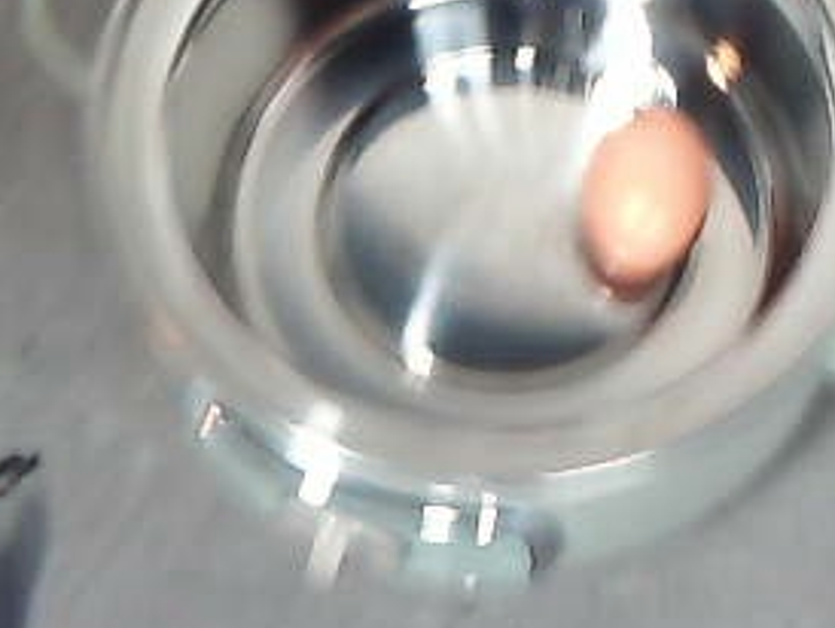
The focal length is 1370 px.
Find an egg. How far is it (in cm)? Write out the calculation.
Position in the image: (647, 181)
Edge pixels: (646, 114), (646, 291)
Size in the image = 291 − 114 = 177 px
Real size ≈ 6.2 cm
Depth = focal length × real size ÷ size in the image = 1370 × 6.2 ÷ 177 = 48.0 cm
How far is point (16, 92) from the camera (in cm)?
55.2
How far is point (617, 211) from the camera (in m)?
0.474
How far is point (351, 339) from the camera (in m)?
0.473
